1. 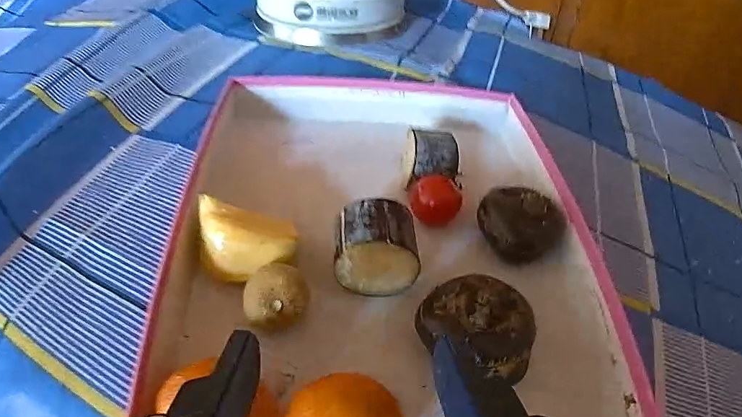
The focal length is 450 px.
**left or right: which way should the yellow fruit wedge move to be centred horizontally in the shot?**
right

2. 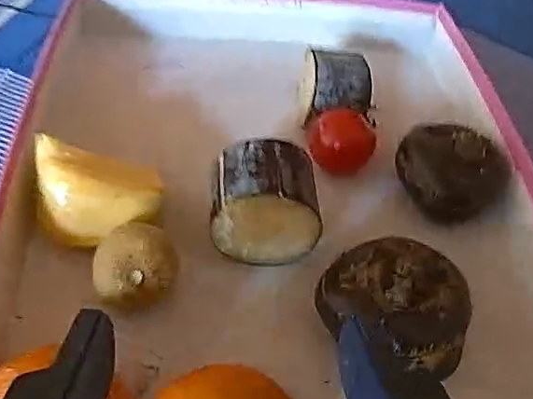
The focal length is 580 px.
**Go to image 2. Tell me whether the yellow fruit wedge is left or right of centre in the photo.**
left

